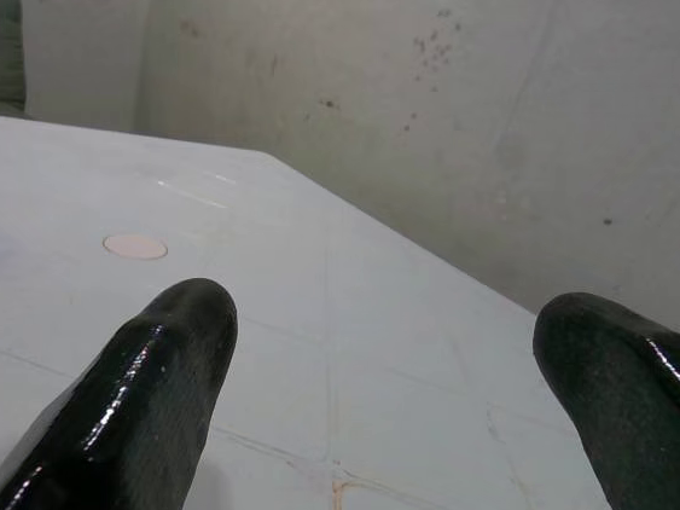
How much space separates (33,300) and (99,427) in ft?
0.978

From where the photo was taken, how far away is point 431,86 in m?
0.824

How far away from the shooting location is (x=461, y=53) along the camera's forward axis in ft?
2.622

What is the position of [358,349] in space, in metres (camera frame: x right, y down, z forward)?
(0.013, 0.070, 0.358)

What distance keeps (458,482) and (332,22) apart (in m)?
0.887

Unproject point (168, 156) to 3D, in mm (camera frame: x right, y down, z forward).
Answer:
(-271, -155, 779)

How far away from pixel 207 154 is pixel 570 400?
0.769 m

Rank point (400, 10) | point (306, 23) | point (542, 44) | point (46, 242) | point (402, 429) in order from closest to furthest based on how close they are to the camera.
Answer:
point (402, 429) → point (46, 242) → point (542, 44) → point (400, 10) → point (306, 23)

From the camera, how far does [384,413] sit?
29.8 centimetres

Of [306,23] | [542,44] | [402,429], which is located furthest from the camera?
[306,23]

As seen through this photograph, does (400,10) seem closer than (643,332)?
No

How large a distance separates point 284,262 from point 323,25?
66.3 cm

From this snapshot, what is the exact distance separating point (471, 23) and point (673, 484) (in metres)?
0.851

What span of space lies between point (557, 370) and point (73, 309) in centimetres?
30.3

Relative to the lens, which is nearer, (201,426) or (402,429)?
(201,426)

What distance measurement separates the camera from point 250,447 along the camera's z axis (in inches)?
9.53

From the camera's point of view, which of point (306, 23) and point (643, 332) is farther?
point (306, 23)

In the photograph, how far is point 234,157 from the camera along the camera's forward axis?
0.790 metres

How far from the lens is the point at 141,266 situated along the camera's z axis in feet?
1.257

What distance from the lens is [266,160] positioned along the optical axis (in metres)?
0.822

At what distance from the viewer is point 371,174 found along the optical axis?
88.6 cm

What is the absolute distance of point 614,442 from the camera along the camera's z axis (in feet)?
0.248

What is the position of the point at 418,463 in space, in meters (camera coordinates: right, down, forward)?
(0.044, 0.116, 0.265)
